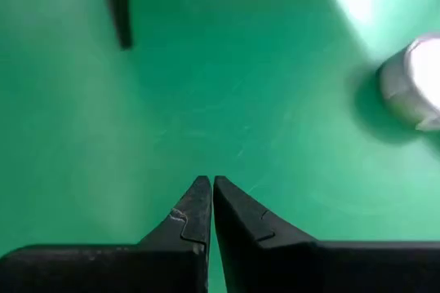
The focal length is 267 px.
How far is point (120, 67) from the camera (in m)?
0.226
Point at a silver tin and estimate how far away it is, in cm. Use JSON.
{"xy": [418, 81], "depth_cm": 22.7}
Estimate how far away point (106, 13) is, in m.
0.240
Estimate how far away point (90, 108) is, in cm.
21.1
